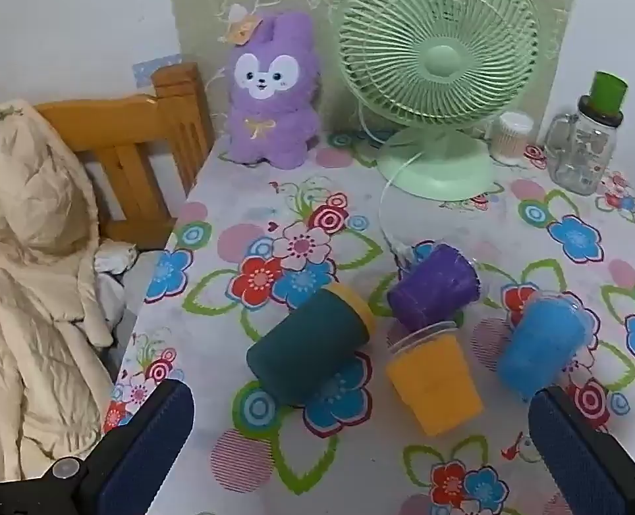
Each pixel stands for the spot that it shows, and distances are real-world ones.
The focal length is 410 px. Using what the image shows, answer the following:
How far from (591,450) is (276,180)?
0.537 meters

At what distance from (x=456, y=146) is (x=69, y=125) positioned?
0.667 metres

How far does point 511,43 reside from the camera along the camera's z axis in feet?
1.037

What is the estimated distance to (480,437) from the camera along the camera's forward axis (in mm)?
311

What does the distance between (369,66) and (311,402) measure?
1.089ft

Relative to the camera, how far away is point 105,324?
564 millimetres

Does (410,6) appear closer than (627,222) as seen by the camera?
Yes

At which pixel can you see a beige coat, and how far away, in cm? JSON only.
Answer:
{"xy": [18, 281], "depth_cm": 52.3}

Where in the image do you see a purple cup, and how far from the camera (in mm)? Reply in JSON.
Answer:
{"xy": [434, 285], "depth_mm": 357}

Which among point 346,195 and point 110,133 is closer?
point 346,195

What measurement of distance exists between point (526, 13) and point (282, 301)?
1.274 ft

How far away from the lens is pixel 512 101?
389 mm

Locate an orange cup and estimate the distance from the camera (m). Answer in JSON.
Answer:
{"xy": [434, 383], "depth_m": 0.297}

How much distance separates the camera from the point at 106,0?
485mm

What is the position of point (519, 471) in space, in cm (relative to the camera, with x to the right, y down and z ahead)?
(17.1, 18.7, 28.4)

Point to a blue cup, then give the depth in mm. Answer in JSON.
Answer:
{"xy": [543, 341], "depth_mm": 305}

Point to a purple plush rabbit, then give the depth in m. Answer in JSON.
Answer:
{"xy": [272, 90], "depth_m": 0.513}

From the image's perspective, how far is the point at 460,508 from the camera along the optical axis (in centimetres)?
27.1

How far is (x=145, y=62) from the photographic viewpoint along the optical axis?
571 mm

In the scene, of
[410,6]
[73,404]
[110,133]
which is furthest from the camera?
[110,133]

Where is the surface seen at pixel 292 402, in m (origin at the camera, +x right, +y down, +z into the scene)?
(-0.023, 0.124, 0.331)

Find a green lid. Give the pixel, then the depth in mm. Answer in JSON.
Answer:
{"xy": [608, 94], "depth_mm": 407}

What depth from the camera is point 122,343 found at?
59.0 cm
